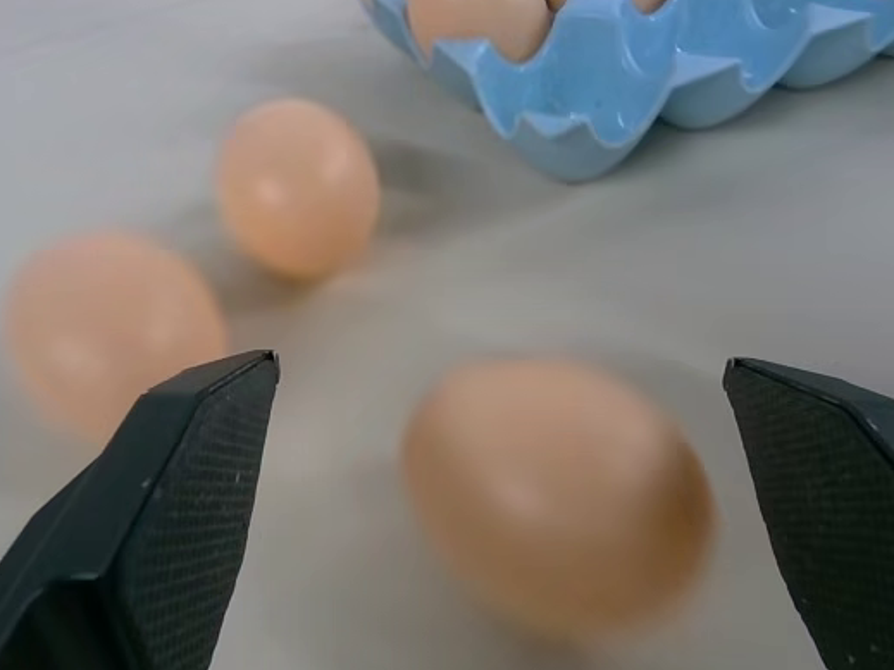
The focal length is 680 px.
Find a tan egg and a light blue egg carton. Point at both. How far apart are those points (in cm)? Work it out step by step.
Tan egg: pixel (109, 314), depth ≈ 12.3 cm
Light blue egg carton: pixel (734, 35), depth ≈ 19.9 cm
Offset across the image ≈ 16.8 cm
Depth offset = 19.9 − 12.3 = 7.6 cm
Distance = √(offset across the image² + depth offset²) = √(16.8² + 7.6²) = 18.4 cm
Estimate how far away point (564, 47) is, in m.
0.195
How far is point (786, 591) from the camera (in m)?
0.097
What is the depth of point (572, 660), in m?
0.095
